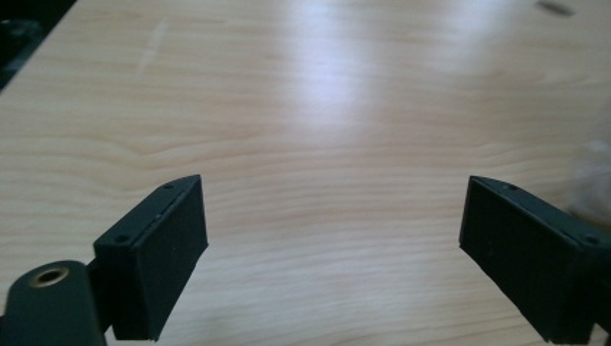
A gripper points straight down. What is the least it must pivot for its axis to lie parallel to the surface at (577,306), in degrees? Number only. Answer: 34
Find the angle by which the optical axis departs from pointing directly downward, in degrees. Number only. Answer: 40
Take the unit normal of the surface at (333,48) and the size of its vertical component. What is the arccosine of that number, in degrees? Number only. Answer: 0
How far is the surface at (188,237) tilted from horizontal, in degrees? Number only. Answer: 79
